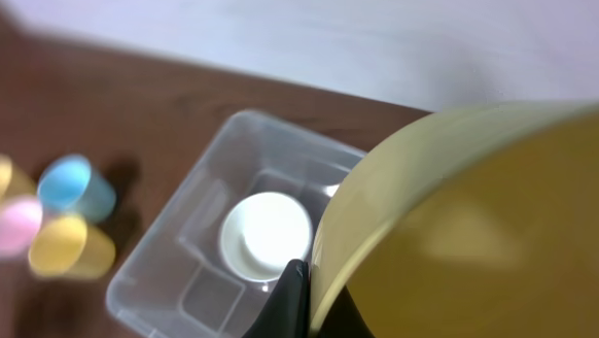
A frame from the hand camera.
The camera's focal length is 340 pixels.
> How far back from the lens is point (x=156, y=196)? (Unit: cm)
55.4
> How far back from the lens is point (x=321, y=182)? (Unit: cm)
51.2
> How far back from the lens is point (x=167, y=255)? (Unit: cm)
39.8
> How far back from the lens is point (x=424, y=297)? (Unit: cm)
14.2
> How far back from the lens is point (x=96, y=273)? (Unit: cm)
47.8
